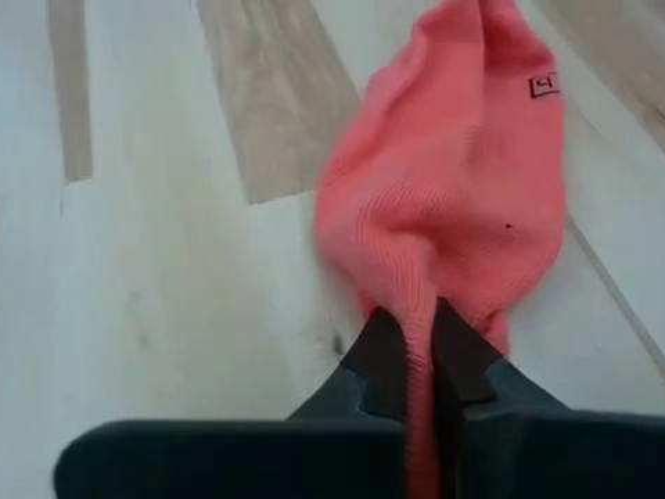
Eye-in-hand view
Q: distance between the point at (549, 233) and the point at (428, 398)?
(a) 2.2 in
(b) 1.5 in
(a)
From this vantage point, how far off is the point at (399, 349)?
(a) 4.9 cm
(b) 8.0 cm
(b)
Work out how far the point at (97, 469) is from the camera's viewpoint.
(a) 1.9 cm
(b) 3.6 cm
(b)
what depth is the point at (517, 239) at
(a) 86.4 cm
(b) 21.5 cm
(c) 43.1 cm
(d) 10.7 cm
(d)
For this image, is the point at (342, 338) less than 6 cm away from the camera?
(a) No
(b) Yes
(a)
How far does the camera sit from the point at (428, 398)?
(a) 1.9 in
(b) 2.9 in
(b)
